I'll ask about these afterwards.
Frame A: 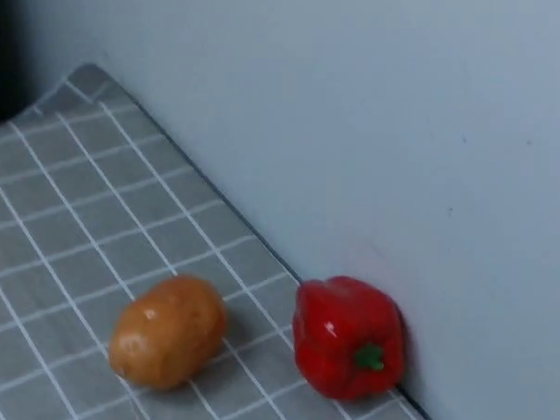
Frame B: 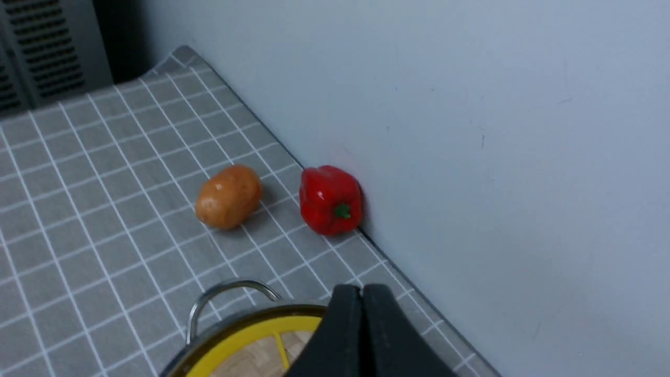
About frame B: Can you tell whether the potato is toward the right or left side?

left

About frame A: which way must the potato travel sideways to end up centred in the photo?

right

